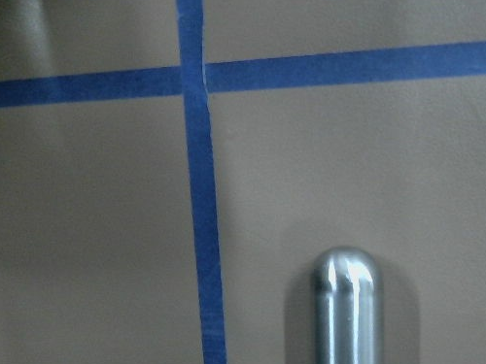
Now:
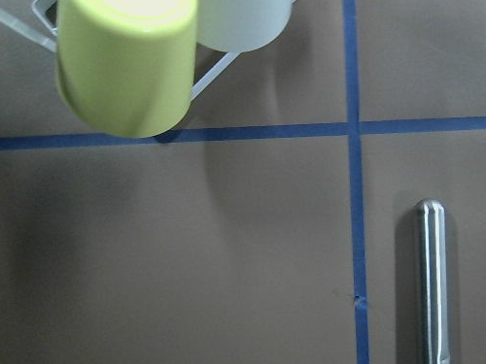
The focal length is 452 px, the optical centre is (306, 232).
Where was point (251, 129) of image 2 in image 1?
[6, 87]
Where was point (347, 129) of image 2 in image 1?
[182, 81]
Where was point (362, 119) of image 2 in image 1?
[208, 59]
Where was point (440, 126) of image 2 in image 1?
[388, 71]
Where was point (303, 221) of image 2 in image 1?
[110, 272]
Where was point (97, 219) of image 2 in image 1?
out of view
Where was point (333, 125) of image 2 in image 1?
[154, 75]
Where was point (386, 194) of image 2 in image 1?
[265, 226]
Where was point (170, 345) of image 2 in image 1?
out of view
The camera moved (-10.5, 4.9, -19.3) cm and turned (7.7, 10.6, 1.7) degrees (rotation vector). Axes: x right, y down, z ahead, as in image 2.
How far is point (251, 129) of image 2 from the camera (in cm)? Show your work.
Match in image 1: (6, 87)
Lens distortion: small
Without the rotation = (6, 87) rotated by (-7.7, -10.6, -1.7) degrees = (-123, 146)
Parallax in x = -123 - 251 = -374 px
Pixels from centre = -123 - 306 = -429 px
Depth = (focal length * move right - pixels from centre * move ahead) / parallax = (452 * (-10.5) - (-429) * (-19.3)) / (-374) = (-4746 - 8279.7) / (-374) = -13025.7 / (-374) = 34.8 cm
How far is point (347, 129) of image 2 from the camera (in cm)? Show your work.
Match in image 1: (182, 81)
Lens distortion: small
Without the rotation = (182, 81) rotated by (-7.7, -10.6, -1.7) degrees = (89, 143)
Parallax in x = 89 - 347 = -258 px
Pixels from centre = 89 - 306 = -217 px
Depth = (focal length * move right - pixels from centre * move ahead) / parallax = (452 * (-10.5) - (-217) * (-19.3)) / (-258) = (-4746 - 4188.1) / (-258) = -8934.1 / (-258) = 34.6 cm
